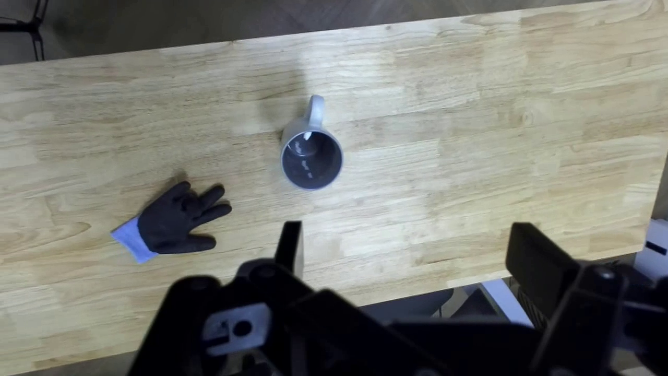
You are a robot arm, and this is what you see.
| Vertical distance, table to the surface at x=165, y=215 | 1.9 cm |
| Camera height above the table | 60.5 cm |
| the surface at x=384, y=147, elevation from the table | 0.0 cm |
